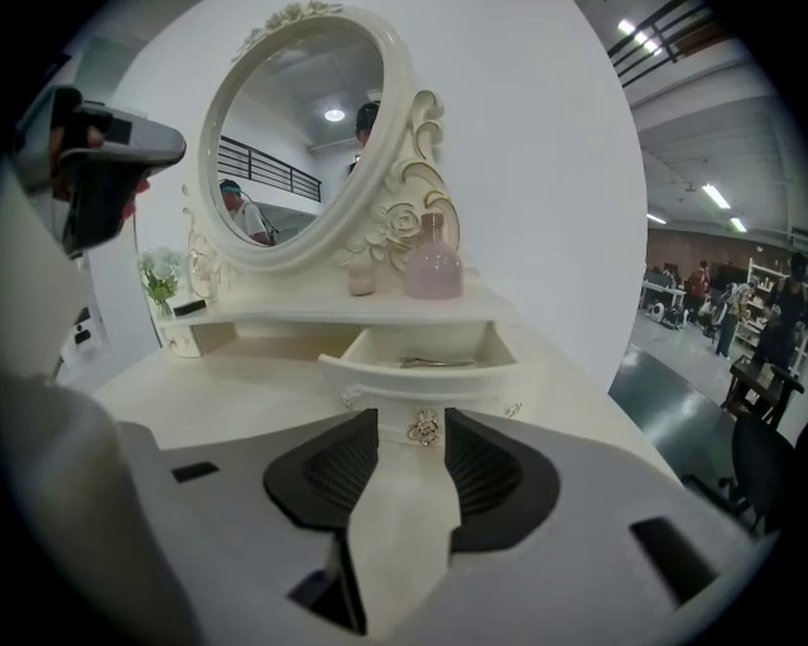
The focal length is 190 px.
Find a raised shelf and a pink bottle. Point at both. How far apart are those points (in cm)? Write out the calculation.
Raised shelf: pixel (379, 304), depth: about 22.6 cm
Pink bottle: pixel (434, 265), depth: about 22.7 cm
Gap across the image: about 8.3 cm
Depth gap = 22.7 - 22.6 = 0.1 cm
Total distance = sqrt(gap across the image^2 + depth gap^2) = sqrt(8.3^2 + 0.1^2) = 8.3 cm
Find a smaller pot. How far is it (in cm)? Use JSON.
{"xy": [361, 278], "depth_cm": 27.4}
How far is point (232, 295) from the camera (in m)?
0.35
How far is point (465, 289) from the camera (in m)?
0.27
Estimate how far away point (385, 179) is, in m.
0.25
